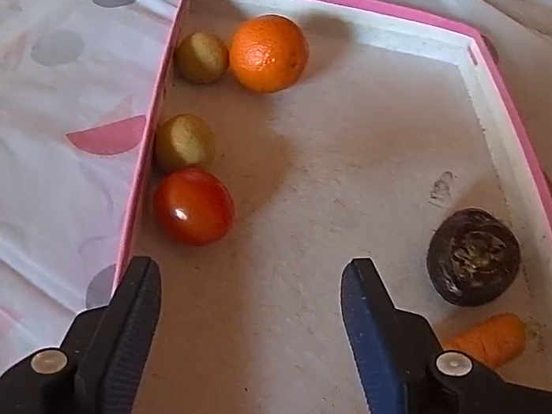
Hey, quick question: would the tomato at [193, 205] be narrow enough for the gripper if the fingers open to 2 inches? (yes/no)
yes
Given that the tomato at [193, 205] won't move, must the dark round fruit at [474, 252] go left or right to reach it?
left
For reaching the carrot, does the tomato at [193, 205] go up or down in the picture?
down
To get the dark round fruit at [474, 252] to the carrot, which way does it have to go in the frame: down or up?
down
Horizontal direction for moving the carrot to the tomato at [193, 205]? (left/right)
left
